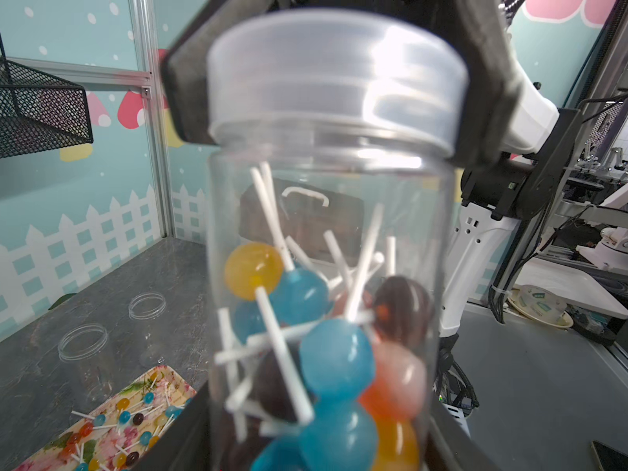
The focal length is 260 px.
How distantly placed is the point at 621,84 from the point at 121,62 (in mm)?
1098

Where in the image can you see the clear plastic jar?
(402, 229)

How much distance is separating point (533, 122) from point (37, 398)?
77.7 cm

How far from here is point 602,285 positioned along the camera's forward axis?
100.1 cm

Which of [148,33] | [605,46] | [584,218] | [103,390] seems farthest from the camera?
[148,33]

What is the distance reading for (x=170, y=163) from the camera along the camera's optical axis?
2.674 feet

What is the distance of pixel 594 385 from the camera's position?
0.567 metres

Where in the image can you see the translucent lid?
(336,70)

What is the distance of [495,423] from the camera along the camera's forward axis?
472 mm

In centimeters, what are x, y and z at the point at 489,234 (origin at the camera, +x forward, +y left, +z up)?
(36.9, -24.6, 0.2)

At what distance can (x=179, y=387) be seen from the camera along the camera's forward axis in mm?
448

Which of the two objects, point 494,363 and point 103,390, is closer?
point 103,390

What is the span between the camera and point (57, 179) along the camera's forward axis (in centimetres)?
56.1

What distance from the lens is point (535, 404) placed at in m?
0.512

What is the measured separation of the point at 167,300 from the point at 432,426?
676mm

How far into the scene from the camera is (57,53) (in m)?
0.514

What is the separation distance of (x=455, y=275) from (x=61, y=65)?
0.801 meters

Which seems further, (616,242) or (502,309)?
(616,242)

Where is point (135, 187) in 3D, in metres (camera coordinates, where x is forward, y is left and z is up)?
(0.755, 0.516, 0.131)
